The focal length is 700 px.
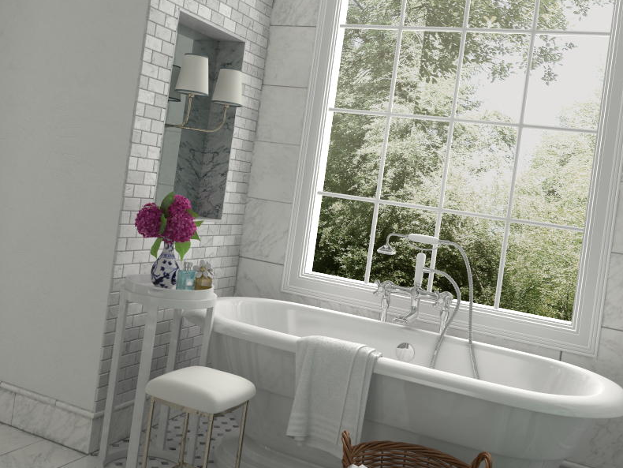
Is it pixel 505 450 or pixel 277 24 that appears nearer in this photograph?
pixel 505 450

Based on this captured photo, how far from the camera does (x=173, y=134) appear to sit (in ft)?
13.0

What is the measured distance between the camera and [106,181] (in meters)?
3.43

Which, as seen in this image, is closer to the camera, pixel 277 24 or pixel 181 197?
pixel 181 197

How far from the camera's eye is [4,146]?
3708 mm

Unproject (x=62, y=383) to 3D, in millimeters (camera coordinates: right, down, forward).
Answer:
(-1245, 742, 3543)

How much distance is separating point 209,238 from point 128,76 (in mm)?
1157

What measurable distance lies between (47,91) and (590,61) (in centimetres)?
687

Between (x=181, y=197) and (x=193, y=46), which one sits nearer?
(x=181, y=197)

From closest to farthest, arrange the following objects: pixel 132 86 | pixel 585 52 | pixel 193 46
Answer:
pixel 132 86, pixel 193 46, pixel 585 52

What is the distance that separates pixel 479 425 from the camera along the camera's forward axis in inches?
114

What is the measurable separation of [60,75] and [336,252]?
649cm

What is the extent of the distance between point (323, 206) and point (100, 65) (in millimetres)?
6496

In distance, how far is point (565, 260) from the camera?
8.53m

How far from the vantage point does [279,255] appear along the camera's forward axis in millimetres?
4395

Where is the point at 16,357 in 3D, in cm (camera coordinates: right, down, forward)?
(-154, 64, 367)

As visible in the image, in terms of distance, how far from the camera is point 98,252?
345 centimetres

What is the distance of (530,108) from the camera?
341 inches

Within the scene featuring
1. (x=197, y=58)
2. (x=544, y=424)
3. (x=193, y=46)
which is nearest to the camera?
(x=544, y=424)

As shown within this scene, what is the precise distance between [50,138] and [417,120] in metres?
6.38

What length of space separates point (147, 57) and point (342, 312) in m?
1.74

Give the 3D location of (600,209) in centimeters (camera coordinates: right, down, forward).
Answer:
(150, -13, 364)

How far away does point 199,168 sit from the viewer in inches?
168
